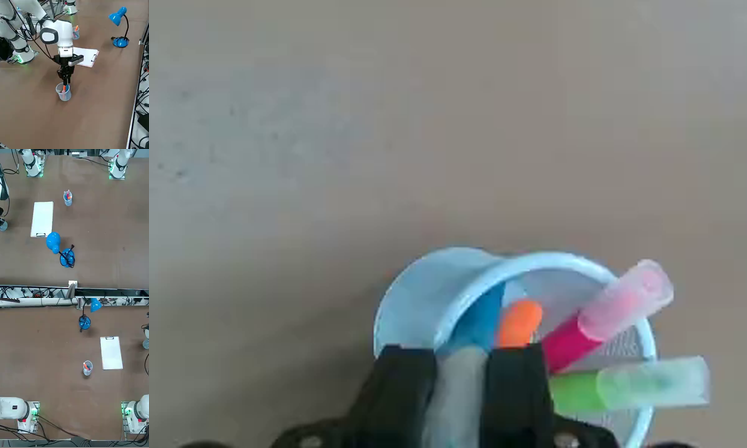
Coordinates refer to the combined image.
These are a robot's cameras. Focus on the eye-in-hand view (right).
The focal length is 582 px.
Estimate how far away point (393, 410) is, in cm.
11.2
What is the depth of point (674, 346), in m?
0.329
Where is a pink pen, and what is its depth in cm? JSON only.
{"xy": [606, 315], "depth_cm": 20.4}
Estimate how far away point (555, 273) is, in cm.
21.3
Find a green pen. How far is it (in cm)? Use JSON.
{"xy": [628, 387], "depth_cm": 20.2}
